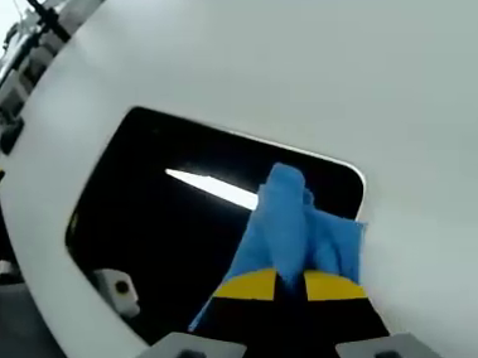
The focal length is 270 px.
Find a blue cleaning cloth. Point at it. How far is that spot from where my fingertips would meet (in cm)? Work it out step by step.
Where the fingertips would meet: pixel (300, 259), depth ≈ 12.8 cm
Blue cleaning cloth: pixel (291, 238), depth ≈ 10.8 cm
Forward = object depth − fingertip depth = 10.8 − 12.8 = -2.0 cm
Right of the fingertips ≈ -0.5 cm
Down from the fingertips ≈ -1.8 cm
Straight-line distance = √(forward² + right² + down²) = √((-2.0)² + (-0.5)² + (-1.8)²) = 2.7 cm
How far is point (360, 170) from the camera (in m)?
0.15
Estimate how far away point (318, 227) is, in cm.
11.4
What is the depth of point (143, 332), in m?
0.13
